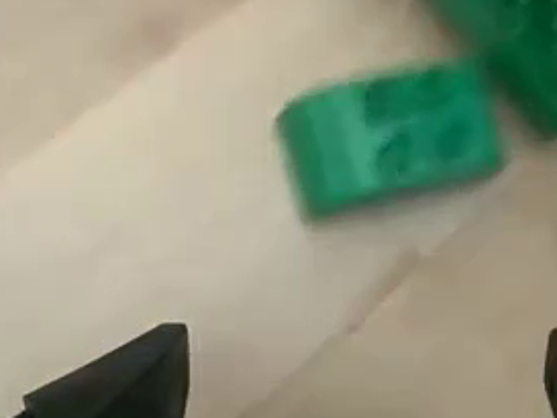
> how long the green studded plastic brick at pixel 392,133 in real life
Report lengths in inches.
2 inches
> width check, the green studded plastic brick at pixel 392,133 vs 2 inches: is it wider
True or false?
false
